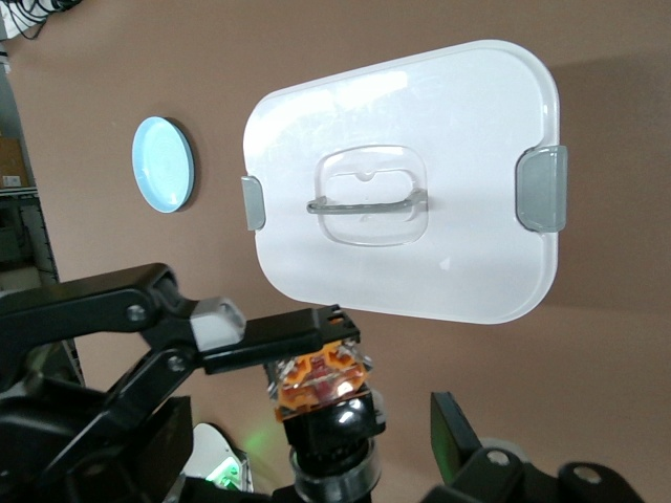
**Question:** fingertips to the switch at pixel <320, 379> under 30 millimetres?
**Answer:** Yep

